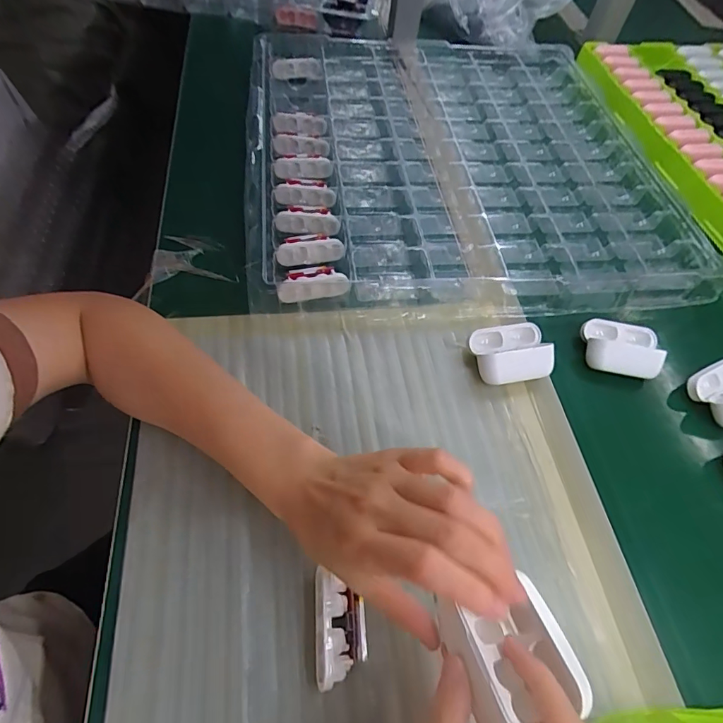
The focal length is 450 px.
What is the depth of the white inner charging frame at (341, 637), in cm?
26.5
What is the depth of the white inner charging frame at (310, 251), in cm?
42.2
